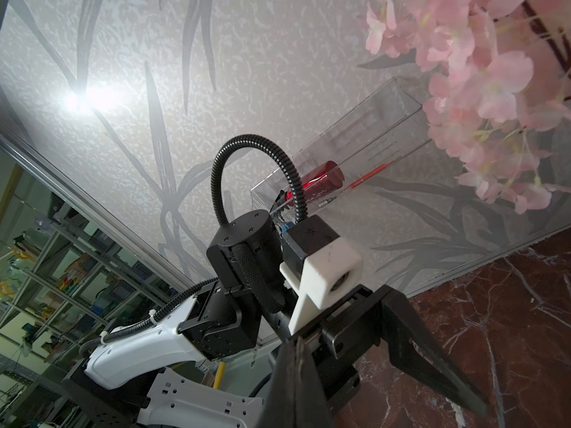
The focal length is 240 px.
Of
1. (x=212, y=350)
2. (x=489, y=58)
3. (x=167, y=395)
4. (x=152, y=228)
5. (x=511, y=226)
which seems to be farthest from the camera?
(x=152, y=228)

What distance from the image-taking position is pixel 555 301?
1.212 ft

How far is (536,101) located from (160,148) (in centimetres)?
60.3

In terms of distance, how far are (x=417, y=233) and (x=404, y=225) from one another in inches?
1.49

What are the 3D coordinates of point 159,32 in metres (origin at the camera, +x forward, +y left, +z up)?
(0.439, 0.225, 0.302)

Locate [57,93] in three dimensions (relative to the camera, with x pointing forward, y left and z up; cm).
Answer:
(52.5, 48.2, 23.7)

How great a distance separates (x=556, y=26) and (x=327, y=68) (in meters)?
0.33

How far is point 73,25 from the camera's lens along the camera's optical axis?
455 mm

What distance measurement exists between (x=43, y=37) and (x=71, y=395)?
1.917 feet

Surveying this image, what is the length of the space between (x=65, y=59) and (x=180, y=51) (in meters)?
0.24

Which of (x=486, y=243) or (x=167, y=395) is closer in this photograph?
(x=167, y=395)

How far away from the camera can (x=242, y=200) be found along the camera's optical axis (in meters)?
0.58

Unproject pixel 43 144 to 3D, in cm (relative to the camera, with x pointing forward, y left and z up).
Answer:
(59.0, 57.4, 15.5)

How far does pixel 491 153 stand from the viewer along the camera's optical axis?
0.637ft

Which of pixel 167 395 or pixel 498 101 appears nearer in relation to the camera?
pixel 498 101

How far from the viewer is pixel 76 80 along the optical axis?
505 mm

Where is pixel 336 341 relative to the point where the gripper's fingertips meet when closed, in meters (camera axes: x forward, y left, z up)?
(0.083, -0.035, -0.038)

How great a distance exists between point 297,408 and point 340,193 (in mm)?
374

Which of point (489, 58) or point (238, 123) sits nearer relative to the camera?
point (489, 58)

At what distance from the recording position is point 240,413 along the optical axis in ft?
1.31

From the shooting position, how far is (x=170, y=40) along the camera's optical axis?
0.44 metres

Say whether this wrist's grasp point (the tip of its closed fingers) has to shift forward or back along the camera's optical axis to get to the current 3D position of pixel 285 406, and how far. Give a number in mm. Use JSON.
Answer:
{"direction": "back", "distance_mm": 32}

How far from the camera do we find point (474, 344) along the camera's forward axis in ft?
1.33

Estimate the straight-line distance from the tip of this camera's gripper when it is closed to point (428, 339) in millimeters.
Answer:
126

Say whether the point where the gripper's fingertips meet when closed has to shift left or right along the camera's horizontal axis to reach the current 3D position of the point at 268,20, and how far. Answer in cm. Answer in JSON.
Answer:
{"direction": "left", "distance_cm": 3.1}

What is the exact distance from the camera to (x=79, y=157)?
0.59m

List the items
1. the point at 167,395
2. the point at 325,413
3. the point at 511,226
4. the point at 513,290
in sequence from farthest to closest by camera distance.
the point at 511,226 → the point at 513,290 → the point at 167,395 → the point at 325,413
